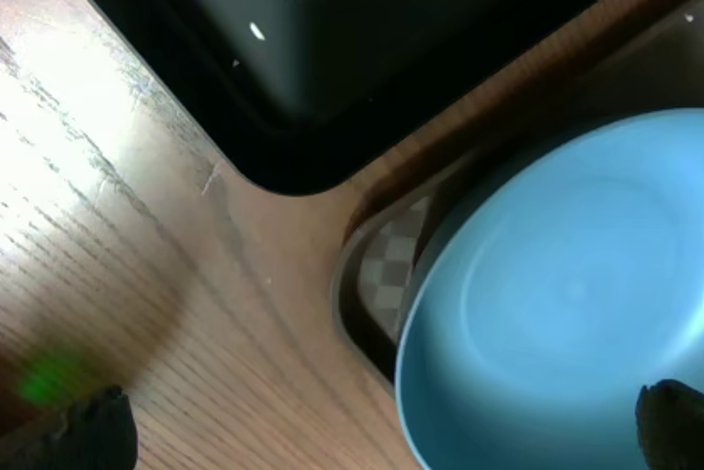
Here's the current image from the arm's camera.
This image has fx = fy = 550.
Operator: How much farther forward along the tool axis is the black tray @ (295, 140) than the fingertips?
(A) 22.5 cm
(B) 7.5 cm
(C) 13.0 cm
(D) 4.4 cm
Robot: C
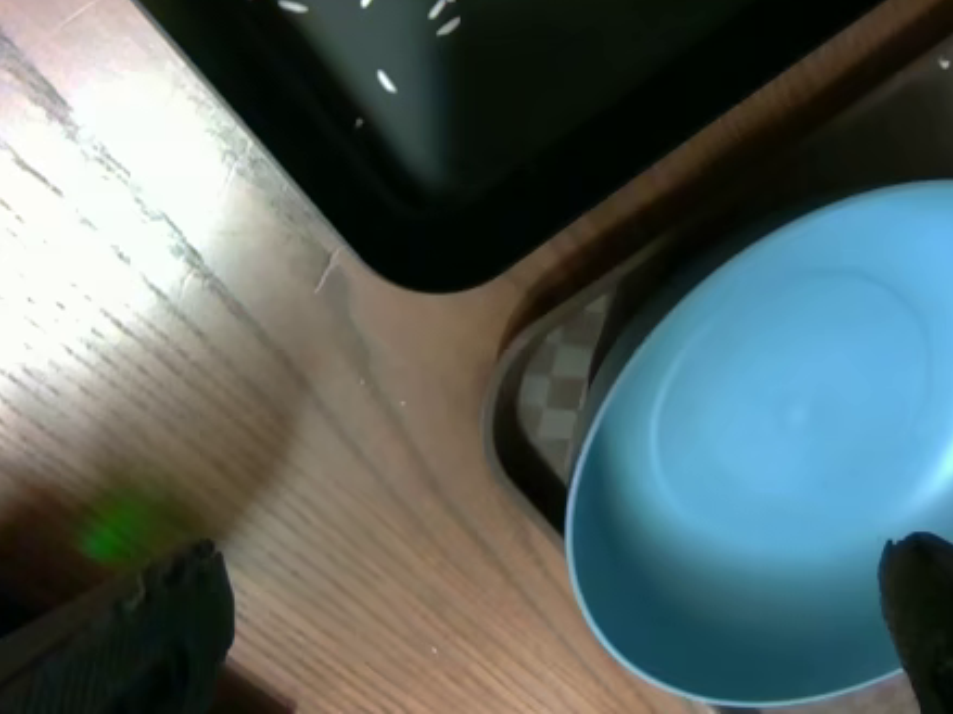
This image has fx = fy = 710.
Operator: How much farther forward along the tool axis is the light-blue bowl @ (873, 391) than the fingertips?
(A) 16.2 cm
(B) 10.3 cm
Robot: A
